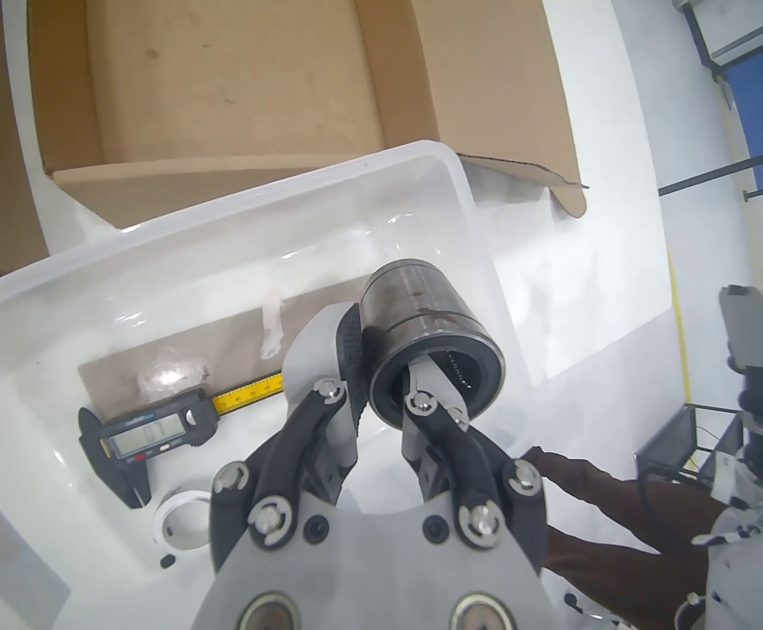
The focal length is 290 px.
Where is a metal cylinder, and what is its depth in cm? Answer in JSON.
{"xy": [414, 314], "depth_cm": 11.5}
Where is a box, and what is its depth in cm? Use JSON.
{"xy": [165, 105], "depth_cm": 18.0}
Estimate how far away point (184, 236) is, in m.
0.12
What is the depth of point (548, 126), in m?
0.31
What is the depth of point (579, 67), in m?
0.34
